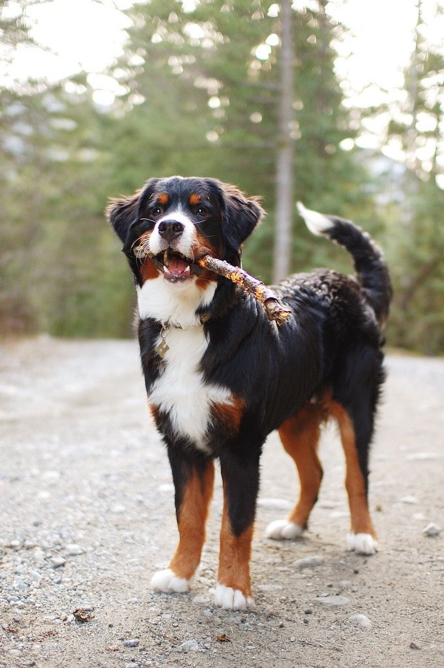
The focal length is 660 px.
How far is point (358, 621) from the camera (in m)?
3.061
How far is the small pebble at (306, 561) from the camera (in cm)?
382.2
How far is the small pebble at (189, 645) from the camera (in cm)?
277.5
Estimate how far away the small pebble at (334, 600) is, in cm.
331.1
